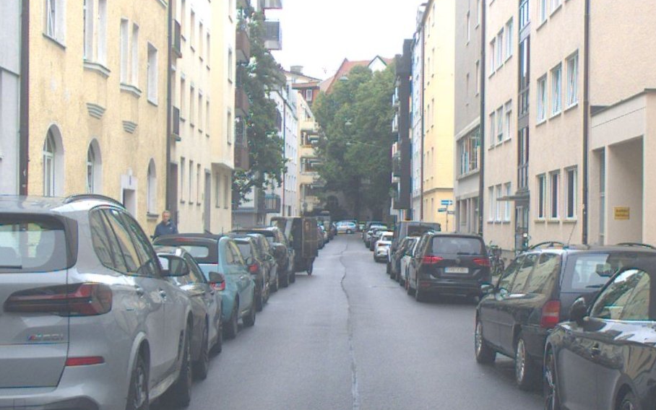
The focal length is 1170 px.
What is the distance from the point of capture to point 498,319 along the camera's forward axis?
13.3 meters

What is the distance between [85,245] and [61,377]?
2.67 ft

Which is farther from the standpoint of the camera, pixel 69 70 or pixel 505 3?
pixel 505 3

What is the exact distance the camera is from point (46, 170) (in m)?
22.5

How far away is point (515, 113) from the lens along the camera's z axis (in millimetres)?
39783

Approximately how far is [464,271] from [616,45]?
6.19 m

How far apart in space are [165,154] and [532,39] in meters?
12.1

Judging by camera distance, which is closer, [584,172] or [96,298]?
[96,298]

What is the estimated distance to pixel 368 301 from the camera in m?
26.8

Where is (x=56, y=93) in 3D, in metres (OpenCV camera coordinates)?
(-5.39, -2.11, 23.35)

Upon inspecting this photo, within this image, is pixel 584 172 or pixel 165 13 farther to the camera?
pixel 165 13

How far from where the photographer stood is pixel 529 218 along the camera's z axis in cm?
3619

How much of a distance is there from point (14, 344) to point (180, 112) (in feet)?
110

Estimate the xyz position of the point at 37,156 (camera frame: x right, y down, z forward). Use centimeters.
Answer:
(-541, -85, 2191)

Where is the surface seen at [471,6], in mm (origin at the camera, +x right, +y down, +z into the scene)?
(6654, -8799, 54161)

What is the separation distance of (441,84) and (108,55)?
165 feet

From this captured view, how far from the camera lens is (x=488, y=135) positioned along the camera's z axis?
4717cm

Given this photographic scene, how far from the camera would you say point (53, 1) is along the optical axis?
79.2 feet

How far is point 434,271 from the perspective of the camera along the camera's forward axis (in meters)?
27.3

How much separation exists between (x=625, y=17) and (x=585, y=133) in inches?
111

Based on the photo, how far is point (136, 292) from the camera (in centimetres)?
763

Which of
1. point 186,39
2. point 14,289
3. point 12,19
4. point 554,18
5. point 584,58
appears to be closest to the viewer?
point 14,289

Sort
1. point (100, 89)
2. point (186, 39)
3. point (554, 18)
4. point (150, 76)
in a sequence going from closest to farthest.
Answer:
point (100, 89)
point (554, 18)
point (150, 76)
point (186, 39)
